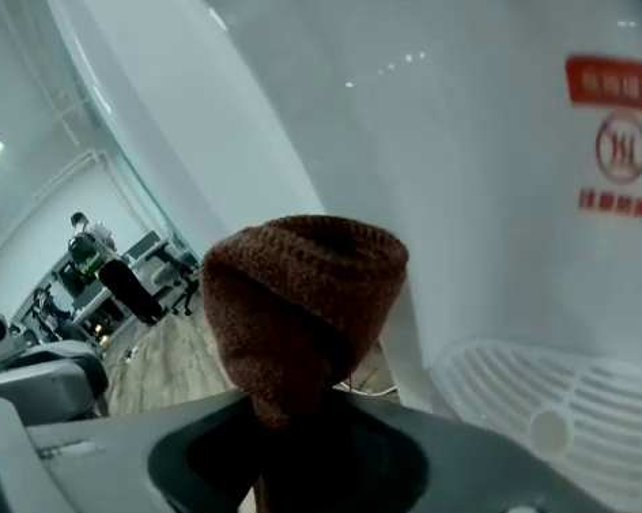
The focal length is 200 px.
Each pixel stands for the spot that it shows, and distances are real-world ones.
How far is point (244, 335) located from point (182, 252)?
6.811 ft

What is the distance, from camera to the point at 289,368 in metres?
0.06

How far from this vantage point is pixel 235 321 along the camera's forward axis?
0.221 ft

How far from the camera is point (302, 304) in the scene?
0.226 feet

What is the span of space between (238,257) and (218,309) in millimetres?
21

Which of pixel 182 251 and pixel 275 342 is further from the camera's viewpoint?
pixel 182 251

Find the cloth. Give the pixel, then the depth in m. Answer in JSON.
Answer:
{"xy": [299, 301], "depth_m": 0.069}

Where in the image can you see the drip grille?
[590, 410]

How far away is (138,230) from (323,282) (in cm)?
440.8

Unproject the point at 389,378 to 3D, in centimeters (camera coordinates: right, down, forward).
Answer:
(21.1, 34.9, 53.0)

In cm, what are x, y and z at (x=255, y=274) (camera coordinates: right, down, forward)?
(-2.4, 0.6, 7.1)

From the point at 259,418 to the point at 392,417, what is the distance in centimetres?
5.0

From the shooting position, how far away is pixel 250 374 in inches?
2.48

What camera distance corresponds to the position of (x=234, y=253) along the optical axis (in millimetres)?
71

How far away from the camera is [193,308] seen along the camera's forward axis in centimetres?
175.6

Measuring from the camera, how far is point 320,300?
6.8 cm

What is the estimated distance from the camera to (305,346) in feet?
0.22

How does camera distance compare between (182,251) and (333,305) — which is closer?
(333,305)

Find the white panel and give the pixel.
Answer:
(468, 207)
